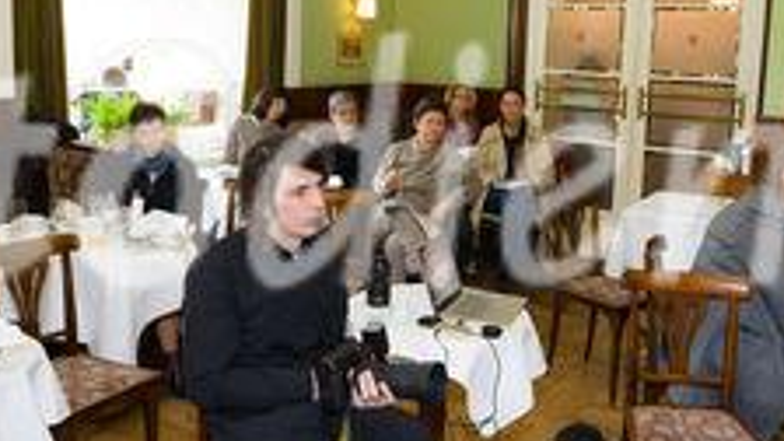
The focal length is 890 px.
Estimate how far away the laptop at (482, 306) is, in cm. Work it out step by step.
Edge pixels: (436, 303), (520, 316)
Actual size ≈ 29.4 cm
Apparent size = √((520 − 436)² + (316 − 303)²) = 85 px
Depth = focal length × actual size ÷ apparent size = 890 × 29.4 ÷ 85 = 307.8 cm
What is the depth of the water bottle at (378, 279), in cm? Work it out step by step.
Edge pixels: (380, 244), (377, 307)
Actual size ≈ 21.5 cm
Apparent size = √((380 − 377)² + (307 − 244)²) = 63 px
Depth = focal length × actual size ÷ apparent size = 890 × 21.5 ÷ 63 = 303.7 cm
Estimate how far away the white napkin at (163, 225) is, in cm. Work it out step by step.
Edge pixels: (125, 226), (193, 229)
Actual size ≈ 30.9 cm
Apparent size = √((193 − 125)² + (229 − 226)²) = 68 px
Depth = focal length × actual size ÷ apparent size = 890 × 30.9 ÷ 68 = 404.4 cm
